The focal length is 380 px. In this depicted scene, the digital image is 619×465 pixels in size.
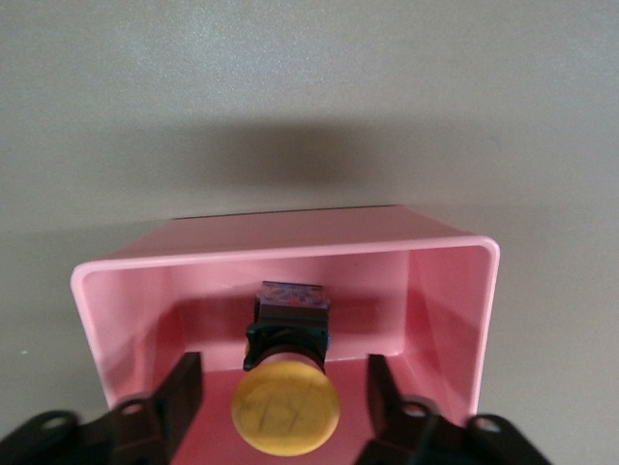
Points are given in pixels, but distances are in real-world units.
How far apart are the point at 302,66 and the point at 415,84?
0.176 ft

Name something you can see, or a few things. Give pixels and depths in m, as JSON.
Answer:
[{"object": "yellow button", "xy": [284, 407], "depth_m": 0.129}]

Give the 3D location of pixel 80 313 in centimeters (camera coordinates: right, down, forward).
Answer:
(-7.6, 2.6, 12.2)

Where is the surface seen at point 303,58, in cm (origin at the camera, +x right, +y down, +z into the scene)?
(-0.4, -7.9, 16.7)

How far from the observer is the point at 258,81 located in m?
0.169

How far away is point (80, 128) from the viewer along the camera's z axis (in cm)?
16.9

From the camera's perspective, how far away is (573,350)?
9.28 inches

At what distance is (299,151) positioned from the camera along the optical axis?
18.1 centimetres

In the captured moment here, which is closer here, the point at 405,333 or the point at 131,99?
the point at 131,99

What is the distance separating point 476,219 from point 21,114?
0.225m

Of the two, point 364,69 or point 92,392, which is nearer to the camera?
point 364,69

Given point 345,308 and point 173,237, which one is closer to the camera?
point 173,237

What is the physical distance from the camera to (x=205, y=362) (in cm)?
21.4

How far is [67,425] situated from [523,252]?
220mm

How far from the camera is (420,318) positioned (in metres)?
0.197

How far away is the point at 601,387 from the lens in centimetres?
24.8

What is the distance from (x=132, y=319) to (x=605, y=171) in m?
0.244

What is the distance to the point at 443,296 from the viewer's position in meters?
0.168
